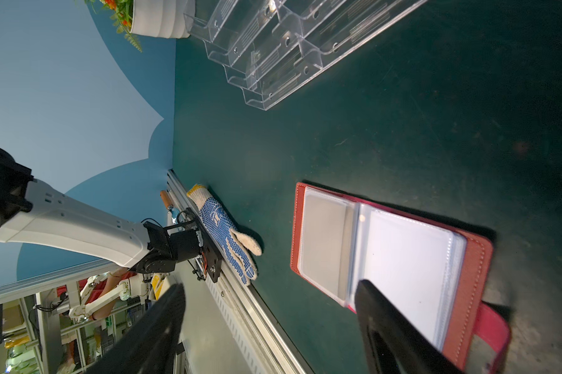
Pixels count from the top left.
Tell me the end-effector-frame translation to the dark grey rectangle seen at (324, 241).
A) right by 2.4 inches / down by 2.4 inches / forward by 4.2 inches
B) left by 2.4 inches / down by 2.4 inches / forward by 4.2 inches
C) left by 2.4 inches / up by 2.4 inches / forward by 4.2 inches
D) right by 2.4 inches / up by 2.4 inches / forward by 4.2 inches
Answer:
A
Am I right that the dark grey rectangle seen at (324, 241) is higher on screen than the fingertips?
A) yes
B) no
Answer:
A
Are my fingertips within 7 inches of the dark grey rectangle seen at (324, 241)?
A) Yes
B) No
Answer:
A
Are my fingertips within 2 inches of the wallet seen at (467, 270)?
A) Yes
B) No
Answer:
B
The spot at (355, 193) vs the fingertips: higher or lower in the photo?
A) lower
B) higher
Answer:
B
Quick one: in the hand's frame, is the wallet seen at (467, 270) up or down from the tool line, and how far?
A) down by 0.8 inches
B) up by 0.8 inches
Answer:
A
